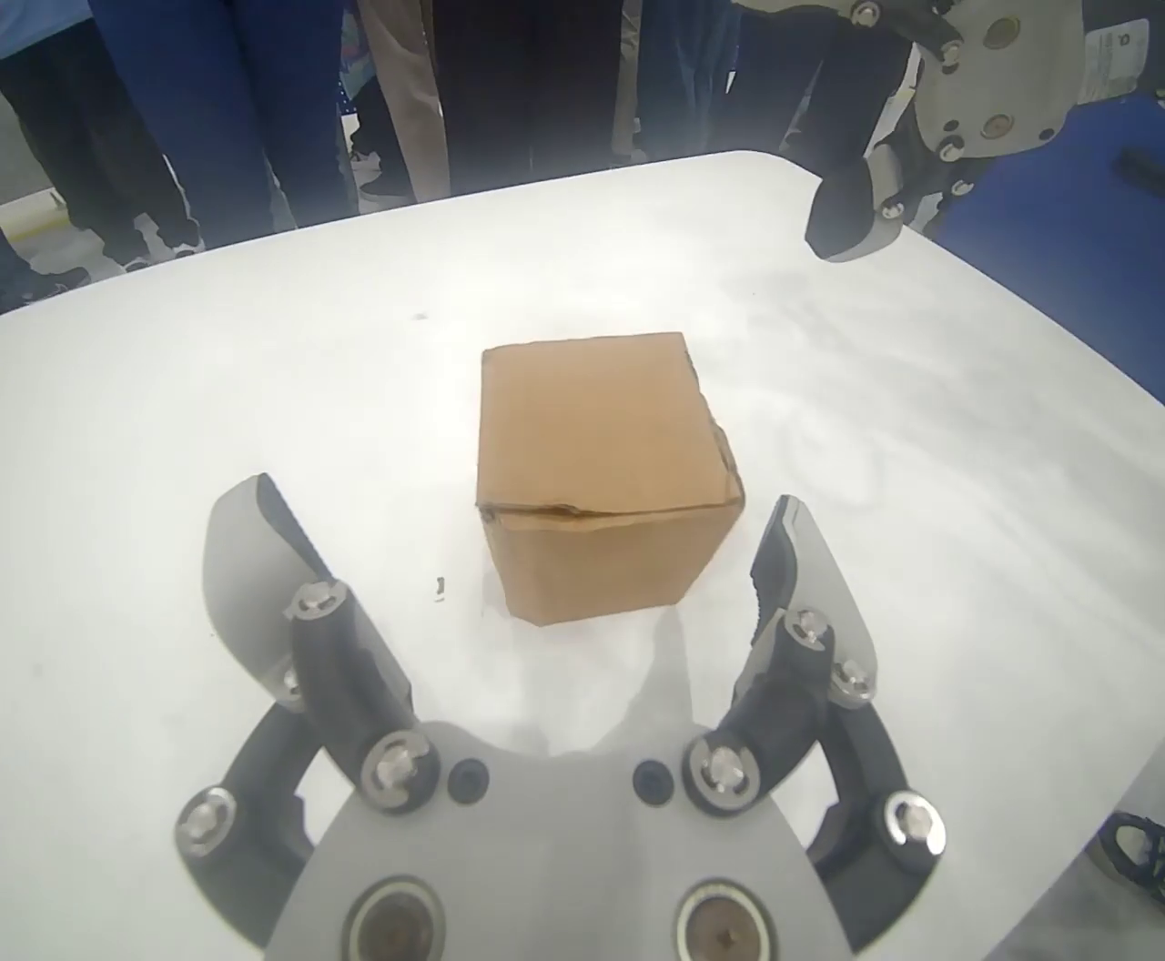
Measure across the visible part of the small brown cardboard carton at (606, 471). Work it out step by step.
True size ≈ 8.1 cm
Endpoints: (476, 493), (731, 451)
Apparent size = √((731 − 476)² + (493 − 451)²) = 258 px
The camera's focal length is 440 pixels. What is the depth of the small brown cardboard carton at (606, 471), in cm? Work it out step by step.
Depth = focal length × true size / apparent size = 440 × 8.1 / 258 = 13.8 cm
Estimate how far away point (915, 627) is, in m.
0.190
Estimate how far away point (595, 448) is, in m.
0.137
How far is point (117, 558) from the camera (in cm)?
20.6
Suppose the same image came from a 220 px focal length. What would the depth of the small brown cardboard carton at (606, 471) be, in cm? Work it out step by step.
Depth = focal length × true size / apparent size = 220 × 8.1 / 258 = 6.9 cm
